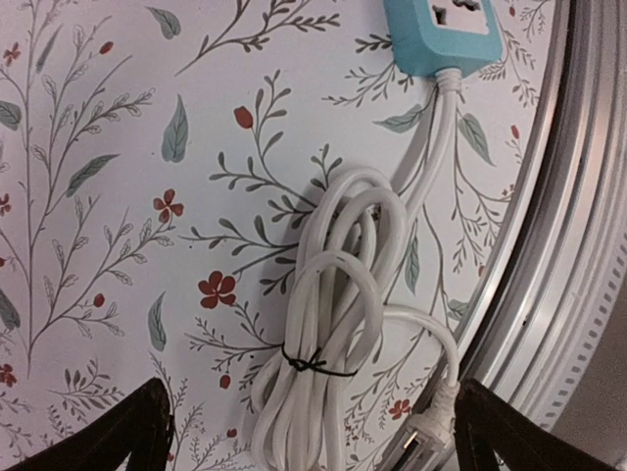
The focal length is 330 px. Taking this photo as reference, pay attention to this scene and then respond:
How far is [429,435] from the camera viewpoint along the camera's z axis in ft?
0.592

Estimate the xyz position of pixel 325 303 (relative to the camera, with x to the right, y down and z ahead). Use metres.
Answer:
(0.006, 0.031, 0.140)

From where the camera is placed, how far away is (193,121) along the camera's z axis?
0.470 ft

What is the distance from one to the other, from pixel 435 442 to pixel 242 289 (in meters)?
0.158

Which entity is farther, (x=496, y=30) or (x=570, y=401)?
(x=570, y=401)

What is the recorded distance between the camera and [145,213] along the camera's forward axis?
144mm

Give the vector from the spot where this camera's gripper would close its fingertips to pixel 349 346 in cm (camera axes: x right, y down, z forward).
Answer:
(1.6, -0.2, 4.6)

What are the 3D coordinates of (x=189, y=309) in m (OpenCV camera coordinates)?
(-0.059, 0.038, 0.153)

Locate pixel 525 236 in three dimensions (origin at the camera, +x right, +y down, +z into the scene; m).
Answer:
(0.135, 0.004, 0.181)

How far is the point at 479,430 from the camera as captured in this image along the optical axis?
76 millimetres

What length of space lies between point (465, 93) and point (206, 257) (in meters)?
0.162

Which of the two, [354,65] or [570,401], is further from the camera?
[570,401]

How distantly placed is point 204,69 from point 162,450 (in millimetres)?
157

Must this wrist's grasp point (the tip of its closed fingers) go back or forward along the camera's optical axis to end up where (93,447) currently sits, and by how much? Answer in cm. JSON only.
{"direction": "back", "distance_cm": 4.0}

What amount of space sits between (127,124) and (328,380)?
0.152 m

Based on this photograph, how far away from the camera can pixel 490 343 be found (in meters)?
0.187

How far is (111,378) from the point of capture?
0.150 meters

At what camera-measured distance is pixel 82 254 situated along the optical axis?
0.141 metres

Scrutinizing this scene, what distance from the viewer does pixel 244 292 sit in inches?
6.15

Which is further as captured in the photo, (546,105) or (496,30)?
(546,105)

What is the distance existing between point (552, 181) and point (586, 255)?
68 mm

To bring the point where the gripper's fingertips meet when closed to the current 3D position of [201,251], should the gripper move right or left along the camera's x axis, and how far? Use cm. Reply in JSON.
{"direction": "left", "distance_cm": 5.1}

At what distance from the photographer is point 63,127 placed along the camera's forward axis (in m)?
0.132

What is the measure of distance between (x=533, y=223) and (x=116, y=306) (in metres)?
0.247

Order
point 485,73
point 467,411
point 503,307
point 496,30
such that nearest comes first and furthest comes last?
1. point 467,411
2. point 496,30
3. point 485,73
4. point 503,307

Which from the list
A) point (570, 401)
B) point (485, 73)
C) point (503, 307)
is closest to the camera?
point (485, 73)

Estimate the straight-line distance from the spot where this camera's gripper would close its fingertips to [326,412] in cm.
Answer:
6.2
